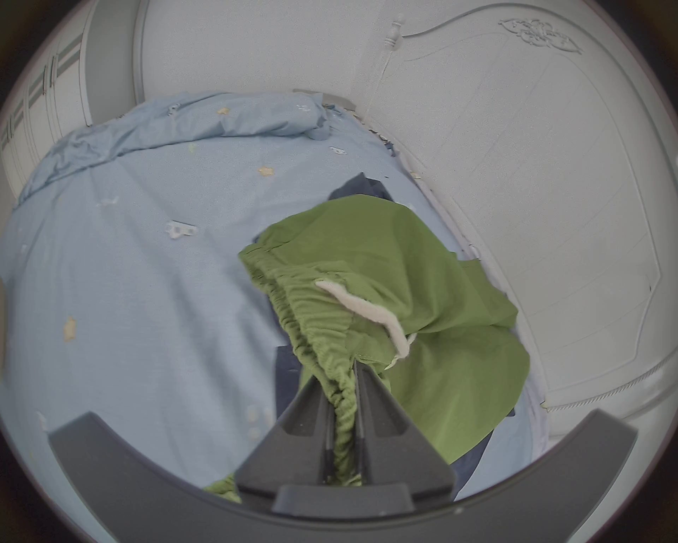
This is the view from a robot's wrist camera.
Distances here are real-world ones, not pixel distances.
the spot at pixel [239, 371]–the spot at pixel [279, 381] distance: 41 millimetres.
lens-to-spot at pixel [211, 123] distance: 320 millimetres.
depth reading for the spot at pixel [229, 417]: 127 millimetres.
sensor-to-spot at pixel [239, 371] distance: 152 millimetres.
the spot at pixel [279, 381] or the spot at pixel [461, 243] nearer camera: The spot at pixel [279, 381].
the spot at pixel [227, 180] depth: 276 millimetres.
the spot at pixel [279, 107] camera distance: 390 millimetres.
